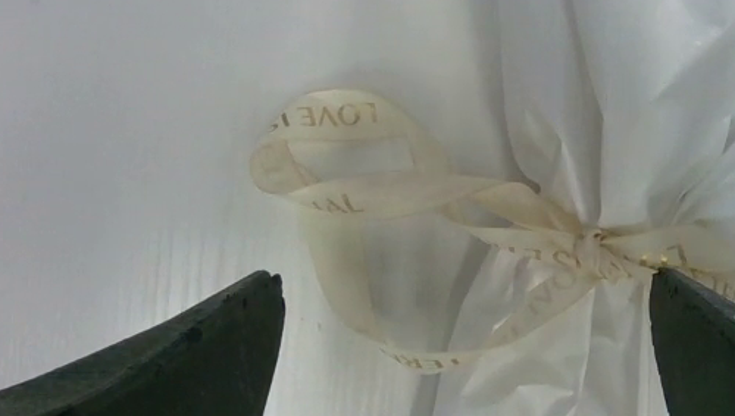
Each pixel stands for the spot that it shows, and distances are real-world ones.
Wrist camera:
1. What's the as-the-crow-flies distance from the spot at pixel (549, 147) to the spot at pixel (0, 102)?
About 22.2cm
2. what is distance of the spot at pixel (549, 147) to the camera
About 24.0cm
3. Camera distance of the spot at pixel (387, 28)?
About 28.7cm
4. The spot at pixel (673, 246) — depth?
About 22.1cm
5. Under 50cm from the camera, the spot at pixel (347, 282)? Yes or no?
Yes
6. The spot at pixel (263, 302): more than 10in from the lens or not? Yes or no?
No
